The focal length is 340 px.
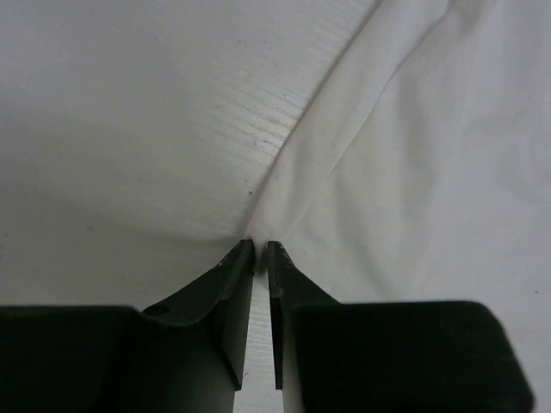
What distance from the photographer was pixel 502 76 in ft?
0.592

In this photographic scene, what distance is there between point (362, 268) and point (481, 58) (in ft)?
0.418

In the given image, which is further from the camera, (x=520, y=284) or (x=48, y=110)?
(x=520, y=284)

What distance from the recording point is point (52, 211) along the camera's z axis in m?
0.131

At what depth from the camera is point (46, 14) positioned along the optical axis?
4.74 inches

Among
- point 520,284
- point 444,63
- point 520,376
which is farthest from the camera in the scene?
point 520,284

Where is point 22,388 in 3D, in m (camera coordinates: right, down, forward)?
(-0.022, 0.016, 0.029)

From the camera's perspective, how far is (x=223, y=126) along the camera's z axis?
0.144 meters

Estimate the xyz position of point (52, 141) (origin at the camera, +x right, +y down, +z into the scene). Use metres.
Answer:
(-0.083, -0.027, 0.128)

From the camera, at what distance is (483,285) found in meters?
0.202

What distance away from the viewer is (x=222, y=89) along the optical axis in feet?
0.465

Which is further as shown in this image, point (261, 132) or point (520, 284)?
point (520, 284)

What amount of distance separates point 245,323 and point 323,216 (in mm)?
64

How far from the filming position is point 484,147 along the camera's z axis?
18.5 centimetres

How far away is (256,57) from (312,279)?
0.351 feet

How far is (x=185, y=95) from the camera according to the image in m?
0.138

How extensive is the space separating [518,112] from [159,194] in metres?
0.199

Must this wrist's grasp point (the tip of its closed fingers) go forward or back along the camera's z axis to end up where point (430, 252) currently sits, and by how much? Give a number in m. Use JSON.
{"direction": "forward", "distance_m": 0.037}

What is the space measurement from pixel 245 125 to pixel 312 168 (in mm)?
37

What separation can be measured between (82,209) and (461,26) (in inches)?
7.84

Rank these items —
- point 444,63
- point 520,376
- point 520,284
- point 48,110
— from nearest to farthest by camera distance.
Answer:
point 520,376 → point 48,110 → point 444,63 → point 520,284

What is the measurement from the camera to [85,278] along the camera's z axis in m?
0.139

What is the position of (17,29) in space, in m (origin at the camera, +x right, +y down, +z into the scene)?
(-0.090, -0.065, 0.119)

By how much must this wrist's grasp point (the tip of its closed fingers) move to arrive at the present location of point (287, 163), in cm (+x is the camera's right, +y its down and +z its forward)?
(1.3, -3.9, 0.5)

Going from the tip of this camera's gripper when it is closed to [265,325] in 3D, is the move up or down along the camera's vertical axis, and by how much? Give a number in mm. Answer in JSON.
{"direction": "down", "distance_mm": 40}

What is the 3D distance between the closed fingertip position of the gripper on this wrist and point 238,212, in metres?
0.019
